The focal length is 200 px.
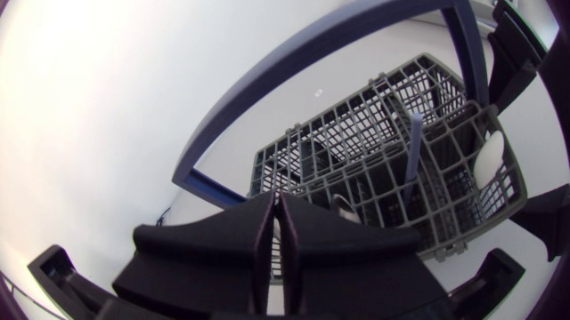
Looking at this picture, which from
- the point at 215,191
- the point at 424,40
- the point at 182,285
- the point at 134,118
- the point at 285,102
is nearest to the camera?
the point at 182,285

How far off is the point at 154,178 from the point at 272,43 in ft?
2.148

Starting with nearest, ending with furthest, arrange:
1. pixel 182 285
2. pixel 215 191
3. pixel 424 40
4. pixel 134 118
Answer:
pixel 182 285
pixel 215 191
pixel 424 40
pixel 134 118

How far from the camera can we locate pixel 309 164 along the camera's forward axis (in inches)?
6.76

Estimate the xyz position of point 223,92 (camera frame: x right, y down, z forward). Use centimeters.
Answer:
(-17.0, -17.2, 62.2)

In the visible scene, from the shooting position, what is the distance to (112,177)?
1.980ft

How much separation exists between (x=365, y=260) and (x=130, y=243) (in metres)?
1.208

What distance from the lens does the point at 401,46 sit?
30.2 cm

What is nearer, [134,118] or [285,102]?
[285,102]

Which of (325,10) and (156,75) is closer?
(156,75)

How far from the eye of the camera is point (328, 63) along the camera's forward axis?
44.7 cm

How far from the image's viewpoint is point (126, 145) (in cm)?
57.7

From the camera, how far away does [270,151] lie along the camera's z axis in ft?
0.674

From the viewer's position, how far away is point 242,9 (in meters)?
0.509

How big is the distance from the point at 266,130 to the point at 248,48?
290 millimetres

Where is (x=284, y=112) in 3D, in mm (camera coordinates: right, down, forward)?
(19, -78, 473)

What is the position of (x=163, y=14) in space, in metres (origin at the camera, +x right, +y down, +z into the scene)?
(-0.332, -0.384, 0.432)

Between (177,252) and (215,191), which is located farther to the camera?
(215,191)

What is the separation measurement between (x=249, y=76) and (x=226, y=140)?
57.9cm

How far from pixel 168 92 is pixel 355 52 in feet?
1.784

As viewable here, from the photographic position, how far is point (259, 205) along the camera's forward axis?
0.077 meters

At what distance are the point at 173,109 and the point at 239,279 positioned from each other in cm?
65.7

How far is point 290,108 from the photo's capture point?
0.464 metres
